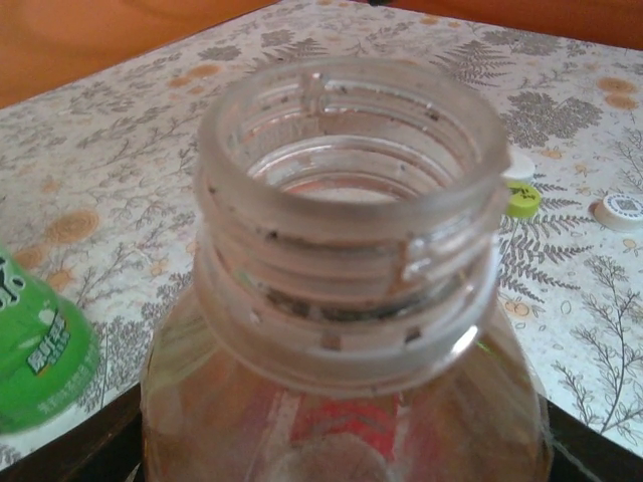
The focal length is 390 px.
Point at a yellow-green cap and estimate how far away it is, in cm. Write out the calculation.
Location: (525, 198)
Edge pixels: (510, 199), (540, 200)
Span in the image = √((540 - 510)² + (200 - 199)²) = 30 px
True span ≈ 2.1 cm
Distance = focal length × true span / span in the image = 390 × 2.1 / 30 = 27.3 cm
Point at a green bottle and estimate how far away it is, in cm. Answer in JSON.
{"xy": [50, 355], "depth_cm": 18.0}
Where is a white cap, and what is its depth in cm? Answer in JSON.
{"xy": [619, 211], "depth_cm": 27.3}
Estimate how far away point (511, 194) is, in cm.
29.4
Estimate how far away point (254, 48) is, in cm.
54.8
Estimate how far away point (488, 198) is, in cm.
31.3
